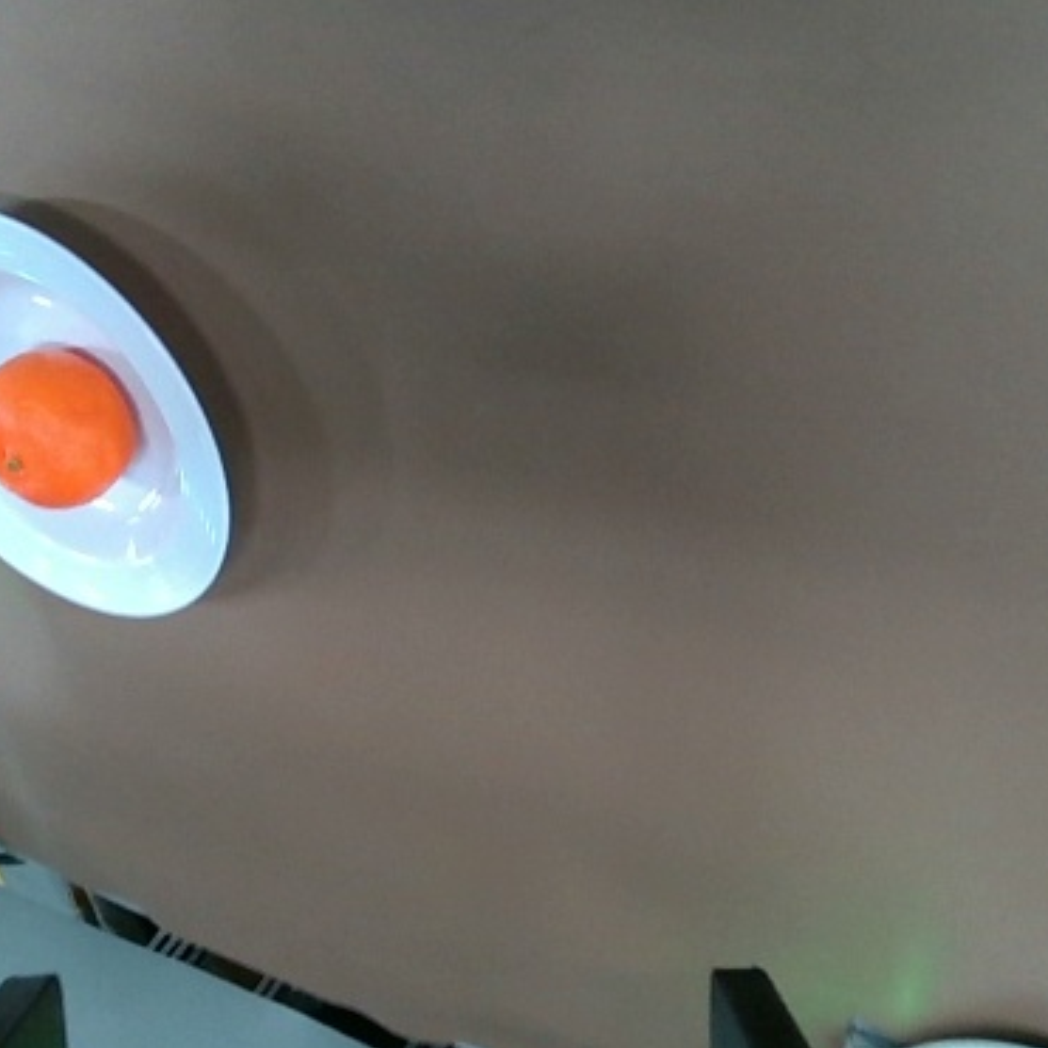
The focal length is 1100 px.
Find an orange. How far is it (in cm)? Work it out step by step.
Pixel: (52, 416)
Opposite edges: (3, 363), (105, 491)
Size in pixels = √((105 − 3)² + (491 − 363)²) = 164 px
Actual size ≈ 7.2 cm
Distance from the camera = focal length × actual size ÷ size in pixels = 1100 × 7.2 ÷ 164 = 48.3 cm
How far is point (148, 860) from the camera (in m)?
0.843
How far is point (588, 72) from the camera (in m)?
0.345
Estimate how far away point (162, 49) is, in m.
0.410
